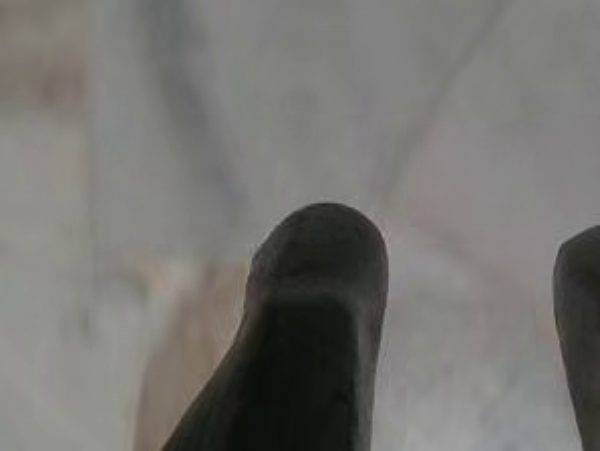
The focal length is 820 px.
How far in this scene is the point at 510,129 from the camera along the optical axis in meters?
0.618

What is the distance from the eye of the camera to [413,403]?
25.25 inches

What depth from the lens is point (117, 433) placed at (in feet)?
2.283

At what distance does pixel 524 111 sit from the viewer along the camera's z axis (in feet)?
2.017

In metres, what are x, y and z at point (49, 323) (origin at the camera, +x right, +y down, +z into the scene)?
(-0.201, 0.080, 0.703)

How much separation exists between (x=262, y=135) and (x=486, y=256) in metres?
0.199

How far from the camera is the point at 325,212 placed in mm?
106

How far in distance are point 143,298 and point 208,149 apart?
131 mm

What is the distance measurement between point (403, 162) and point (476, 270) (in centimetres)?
10.2

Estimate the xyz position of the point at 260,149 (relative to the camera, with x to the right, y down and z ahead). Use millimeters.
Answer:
(-29, -59, 658)

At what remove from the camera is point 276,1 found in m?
0.651

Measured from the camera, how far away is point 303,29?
2.123ft

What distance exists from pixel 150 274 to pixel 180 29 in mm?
198

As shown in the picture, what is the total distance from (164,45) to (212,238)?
0.159 m

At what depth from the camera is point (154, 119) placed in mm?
677

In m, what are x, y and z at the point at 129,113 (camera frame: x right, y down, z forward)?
(-0.134, -0.089, 0.681)

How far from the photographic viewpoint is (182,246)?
2.218ft

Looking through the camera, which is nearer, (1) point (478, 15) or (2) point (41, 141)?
(1) point (478, 15)

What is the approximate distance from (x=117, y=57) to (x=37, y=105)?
3.09 inches
